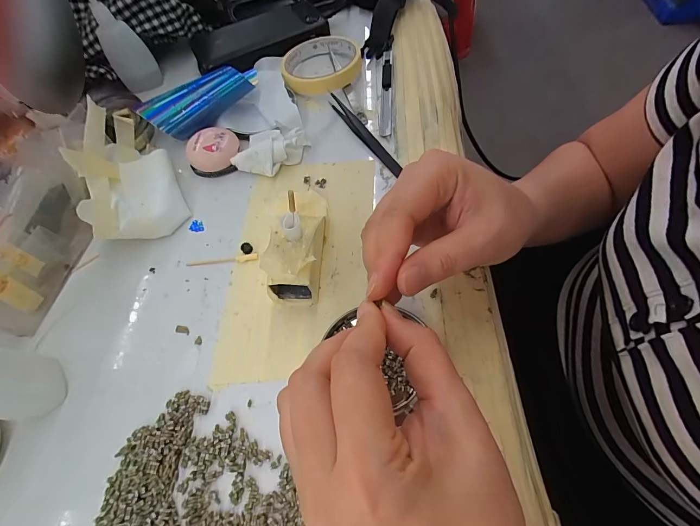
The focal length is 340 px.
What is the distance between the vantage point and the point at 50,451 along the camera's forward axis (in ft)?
0.712

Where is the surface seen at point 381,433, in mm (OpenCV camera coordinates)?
(10, 55, 109)

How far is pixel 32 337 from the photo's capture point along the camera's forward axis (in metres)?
0.258

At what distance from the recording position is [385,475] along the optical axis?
10.3 cm

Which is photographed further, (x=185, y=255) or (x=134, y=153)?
(x=134, y=153)

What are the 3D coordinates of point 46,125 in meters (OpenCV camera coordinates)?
(-0.268, -0.121, 0.300)

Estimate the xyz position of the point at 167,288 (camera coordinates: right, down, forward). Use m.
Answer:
(-0.145, 0.020, 0.269)

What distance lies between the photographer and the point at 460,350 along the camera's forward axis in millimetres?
228

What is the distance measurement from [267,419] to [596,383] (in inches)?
10.44

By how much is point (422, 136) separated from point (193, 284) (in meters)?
0.242

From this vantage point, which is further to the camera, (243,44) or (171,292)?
(243,44)

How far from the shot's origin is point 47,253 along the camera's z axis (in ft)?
0.872

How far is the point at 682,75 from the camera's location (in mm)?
222

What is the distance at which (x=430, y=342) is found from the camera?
14.7 cm

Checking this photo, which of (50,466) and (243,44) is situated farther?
(243,44)

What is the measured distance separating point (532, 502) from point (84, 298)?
0.336 metres

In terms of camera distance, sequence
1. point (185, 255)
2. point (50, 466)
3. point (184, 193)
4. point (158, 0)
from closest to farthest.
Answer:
point (50, 466) < point (185, 255) < point (184, 193) < point (158, 0)

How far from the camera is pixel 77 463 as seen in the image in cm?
21.4

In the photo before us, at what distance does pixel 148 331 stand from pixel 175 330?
0.067 feet

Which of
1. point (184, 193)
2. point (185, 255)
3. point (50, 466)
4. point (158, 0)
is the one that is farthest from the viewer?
point (158, 0)

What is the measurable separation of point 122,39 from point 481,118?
1661 mm

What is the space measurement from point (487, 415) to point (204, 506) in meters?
0.174

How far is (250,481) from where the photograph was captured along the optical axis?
199 mm
